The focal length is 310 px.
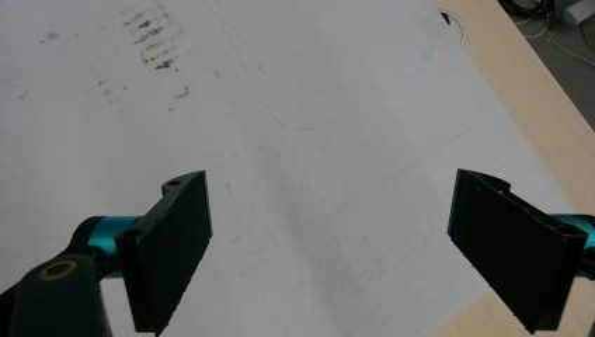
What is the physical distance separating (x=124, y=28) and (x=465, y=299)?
0.38 meters

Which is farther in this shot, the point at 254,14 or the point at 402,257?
the point at 254,14

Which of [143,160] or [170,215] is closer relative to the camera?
[170,215]

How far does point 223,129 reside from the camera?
0.27 m

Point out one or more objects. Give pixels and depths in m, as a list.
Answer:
- stained white table cover [281, 106]: 0.274 m

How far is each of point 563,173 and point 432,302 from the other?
0.627ft

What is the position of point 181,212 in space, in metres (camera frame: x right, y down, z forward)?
(-0.031, 0.012, 0.081)

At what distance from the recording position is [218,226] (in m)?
0.25

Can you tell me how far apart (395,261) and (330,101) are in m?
0.15

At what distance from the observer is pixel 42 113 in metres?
0.26

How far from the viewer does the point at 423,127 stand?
28.1cm

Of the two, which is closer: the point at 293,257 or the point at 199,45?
the point at 293,257

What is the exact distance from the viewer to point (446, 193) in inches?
10.63

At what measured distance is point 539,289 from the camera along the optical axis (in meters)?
0.07

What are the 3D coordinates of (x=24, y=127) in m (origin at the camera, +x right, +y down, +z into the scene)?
(-0.228, -0.034, 0.253)

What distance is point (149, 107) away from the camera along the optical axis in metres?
0.27

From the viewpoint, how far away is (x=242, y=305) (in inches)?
9.39

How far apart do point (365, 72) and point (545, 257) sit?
0.813 ft
